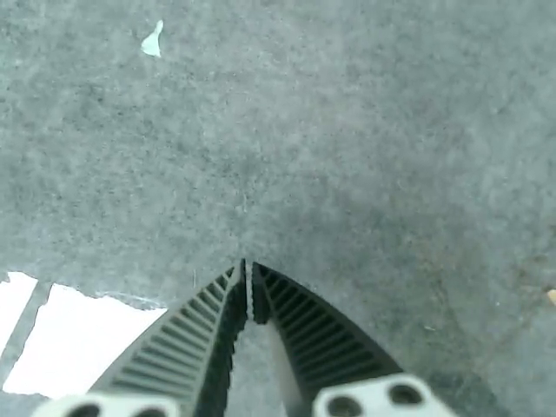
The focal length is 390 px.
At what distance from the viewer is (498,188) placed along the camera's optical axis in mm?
179

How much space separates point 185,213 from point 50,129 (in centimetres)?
6.5

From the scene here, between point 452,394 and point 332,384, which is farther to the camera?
point 452,394

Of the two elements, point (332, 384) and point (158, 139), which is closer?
point (332, 384)

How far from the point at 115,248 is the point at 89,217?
17mm

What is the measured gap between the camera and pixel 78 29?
0.167m

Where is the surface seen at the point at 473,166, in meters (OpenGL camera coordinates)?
(0.089, 0.020, -0.178)

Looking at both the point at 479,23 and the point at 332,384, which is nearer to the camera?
the point at 332,384

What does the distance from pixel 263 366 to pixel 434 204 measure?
10.3 centimetres

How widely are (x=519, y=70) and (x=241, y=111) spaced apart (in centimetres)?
13.0

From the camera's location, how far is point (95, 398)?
2.81 inches

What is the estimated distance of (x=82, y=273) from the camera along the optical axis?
16.3cm

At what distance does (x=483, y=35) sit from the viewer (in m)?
0.181

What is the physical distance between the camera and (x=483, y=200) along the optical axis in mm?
178

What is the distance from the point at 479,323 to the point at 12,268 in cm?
20.1

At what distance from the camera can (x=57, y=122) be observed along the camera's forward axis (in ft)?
0.539

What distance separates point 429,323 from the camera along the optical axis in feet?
0.571

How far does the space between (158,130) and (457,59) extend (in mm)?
138

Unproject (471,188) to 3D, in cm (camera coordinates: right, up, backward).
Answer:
(8.8, 0.9, -17.8)

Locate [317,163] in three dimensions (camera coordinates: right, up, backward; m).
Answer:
(0.018, 0.020, -0.173)

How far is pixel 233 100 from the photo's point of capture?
0.170 metres
